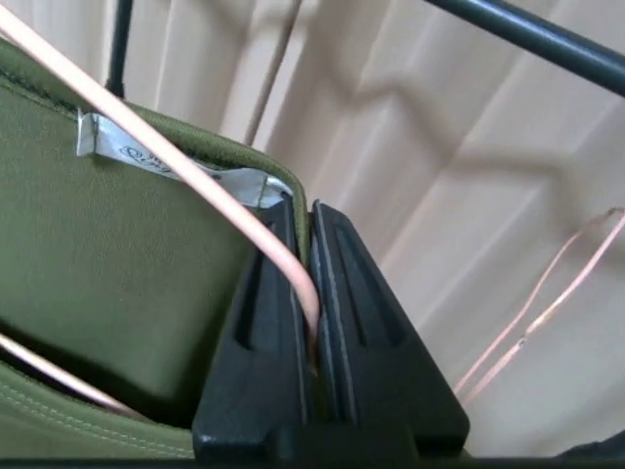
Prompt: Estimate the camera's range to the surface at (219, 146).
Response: 12.5 cm.

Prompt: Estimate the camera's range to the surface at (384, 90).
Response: 57.1 cm.

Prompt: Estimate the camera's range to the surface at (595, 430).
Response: 63.0 cm.

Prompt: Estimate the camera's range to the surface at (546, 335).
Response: 61.7 cm.

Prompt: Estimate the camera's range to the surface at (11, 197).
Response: 14.0 cm.

